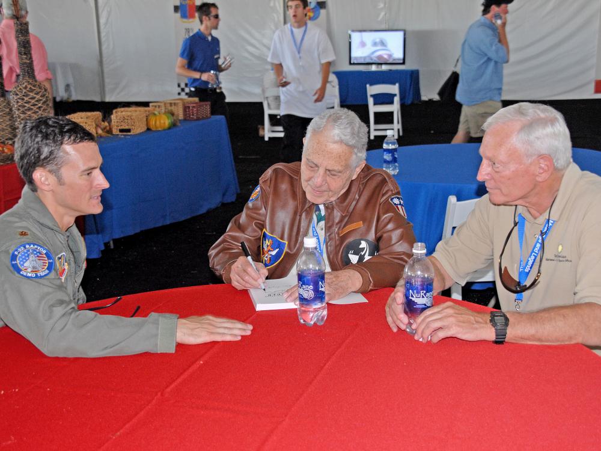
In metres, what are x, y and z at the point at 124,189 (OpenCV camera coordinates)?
(-1.31, -0.27, 4.63)

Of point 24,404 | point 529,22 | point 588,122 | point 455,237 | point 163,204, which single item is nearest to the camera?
point 24,404

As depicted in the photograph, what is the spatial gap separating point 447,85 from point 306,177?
395 inches

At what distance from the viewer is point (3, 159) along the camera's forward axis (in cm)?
342

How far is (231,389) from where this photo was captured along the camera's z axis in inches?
51.1

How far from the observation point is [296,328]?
5.24 ft

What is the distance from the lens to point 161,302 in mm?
1809

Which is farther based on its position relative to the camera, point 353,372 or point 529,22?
point 529,22

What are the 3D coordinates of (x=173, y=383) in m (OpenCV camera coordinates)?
(-0.27, 0.34, 1.33)

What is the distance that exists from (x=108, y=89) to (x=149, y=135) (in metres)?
10.7

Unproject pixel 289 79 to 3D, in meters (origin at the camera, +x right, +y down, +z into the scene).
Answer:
(-0.10, -1.35, 5.74)

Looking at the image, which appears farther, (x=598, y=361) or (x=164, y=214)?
(x=164, y=214)

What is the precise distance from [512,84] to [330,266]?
12.0 m

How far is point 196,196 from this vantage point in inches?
216

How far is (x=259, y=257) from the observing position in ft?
7.44

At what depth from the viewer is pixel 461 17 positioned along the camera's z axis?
42.2ft

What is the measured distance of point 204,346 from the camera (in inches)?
59.6

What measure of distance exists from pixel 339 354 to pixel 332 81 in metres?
7.99

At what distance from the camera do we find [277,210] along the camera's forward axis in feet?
7.08

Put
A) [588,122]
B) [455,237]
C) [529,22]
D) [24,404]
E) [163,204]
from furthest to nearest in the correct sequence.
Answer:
[529,22]
[588,122]
[163,204]
[455,237]
[24,404]

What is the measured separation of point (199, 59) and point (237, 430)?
5467 millimetres

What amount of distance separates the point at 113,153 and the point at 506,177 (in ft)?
11.0

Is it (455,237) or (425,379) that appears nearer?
(425,379)
